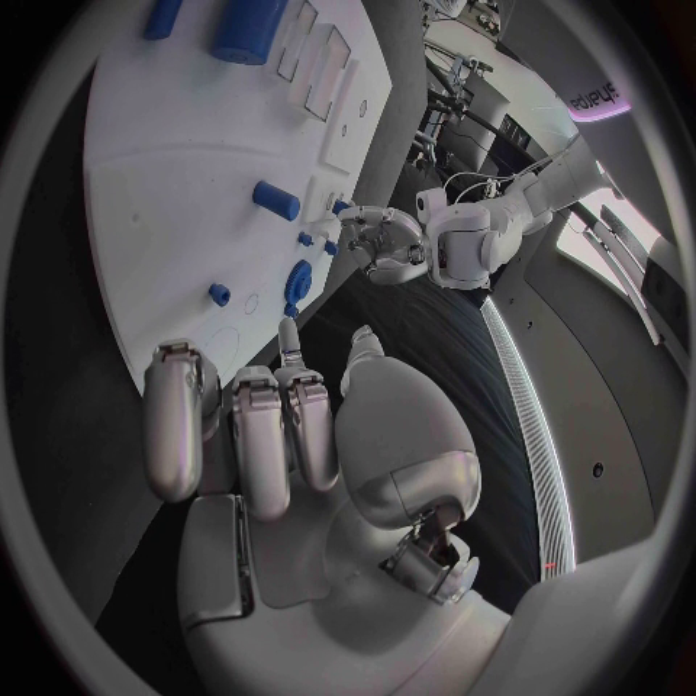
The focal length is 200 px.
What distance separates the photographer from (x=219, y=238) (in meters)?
0.12

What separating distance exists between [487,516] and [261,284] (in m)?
1.30

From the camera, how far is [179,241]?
0.09 metres

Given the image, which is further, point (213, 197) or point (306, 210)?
point (306, 210)

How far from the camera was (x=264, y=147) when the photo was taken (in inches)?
4.58

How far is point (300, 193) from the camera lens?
194 mm

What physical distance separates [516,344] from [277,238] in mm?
2589

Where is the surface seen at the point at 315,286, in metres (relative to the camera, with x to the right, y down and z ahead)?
(-0.055, -0.100, 0.387)

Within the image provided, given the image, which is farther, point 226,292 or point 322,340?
point 322,340

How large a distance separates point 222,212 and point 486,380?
195.8 centimetres

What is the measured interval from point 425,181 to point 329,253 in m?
1.21

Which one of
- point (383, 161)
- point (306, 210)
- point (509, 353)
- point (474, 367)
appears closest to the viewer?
point (306, 210)

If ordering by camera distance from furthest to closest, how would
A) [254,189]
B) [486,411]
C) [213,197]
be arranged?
1. [486,411]
2. [254,189]
3. [213,197]

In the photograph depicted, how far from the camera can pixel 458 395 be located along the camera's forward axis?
118.3 cm

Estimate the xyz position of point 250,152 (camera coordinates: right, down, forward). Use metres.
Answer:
(-0.069, -0.118, 0.110)

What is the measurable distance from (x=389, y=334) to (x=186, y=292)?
116.6cm

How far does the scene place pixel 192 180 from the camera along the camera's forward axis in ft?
0.25

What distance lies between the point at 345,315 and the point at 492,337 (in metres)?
2.21

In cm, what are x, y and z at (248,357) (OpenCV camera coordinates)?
(-13.1, 1.1, 25.6)

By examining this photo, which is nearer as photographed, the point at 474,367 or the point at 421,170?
the point at 421,170

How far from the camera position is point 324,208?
248 millimetres

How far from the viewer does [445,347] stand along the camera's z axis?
4.724 feet

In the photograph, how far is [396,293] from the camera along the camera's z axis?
1553 mm
